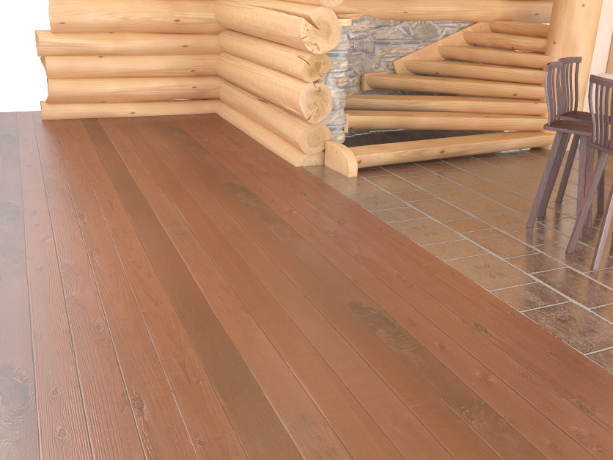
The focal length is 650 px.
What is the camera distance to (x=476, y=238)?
5.07 m

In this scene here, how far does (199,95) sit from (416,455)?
7438 mm

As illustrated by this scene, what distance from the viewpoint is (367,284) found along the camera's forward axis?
426 centimetres

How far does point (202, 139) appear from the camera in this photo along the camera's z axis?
792 centimetres

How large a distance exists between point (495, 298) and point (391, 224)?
54.4 inches

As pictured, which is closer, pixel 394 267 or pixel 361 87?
pixel 394 267

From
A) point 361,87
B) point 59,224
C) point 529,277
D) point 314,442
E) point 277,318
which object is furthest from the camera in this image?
point 361,87

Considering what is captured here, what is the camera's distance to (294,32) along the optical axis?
6.47 meters

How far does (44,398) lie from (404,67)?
6569 mm

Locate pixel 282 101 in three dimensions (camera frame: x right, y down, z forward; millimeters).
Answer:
(-259, -1398, 7061)

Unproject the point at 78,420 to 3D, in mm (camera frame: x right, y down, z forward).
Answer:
(-996, 834, 2901)

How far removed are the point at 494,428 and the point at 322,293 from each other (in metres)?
1.50

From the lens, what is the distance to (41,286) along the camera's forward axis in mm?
4109

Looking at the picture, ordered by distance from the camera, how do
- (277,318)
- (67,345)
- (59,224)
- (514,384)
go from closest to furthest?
(514,384) → (67,345) → (277,318) → (59,224)

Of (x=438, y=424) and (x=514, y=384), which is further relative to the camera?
(x=514, y=384)

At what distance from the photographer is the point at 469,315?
12.8 feet

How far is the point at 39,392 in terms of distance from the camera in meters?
3.08

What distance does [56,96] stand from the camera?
8557mm

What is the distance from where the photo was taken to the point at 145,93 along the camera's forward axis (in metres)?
8.99

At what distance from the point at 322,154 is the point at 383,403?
4.22 metres

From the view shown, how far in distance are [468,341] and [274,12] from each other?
4.59 m

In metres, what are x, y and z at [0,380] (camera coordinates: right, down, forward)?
(-1.46, 0.72, 3.17)

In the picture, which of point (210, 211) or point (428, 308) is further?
point (210, 211)
